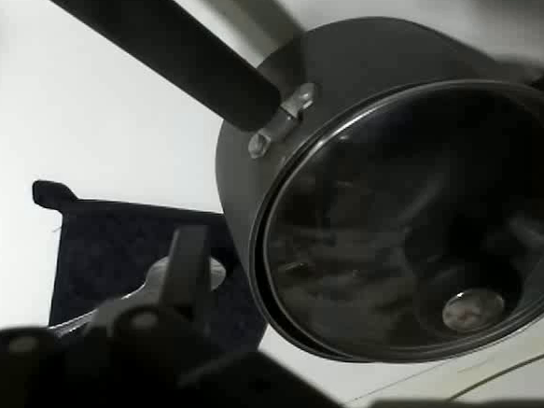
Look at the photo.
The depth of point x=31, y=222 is 43.7 centimeters.
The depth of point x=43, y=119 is 40.5 centimeters.
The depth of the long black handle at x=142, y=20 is 29.3 centimeters.
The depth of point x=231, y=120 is 33.4 centimeters.
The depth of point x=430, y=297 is 37.1 centimeters.
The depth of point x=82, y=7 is 28.4 centimeters.
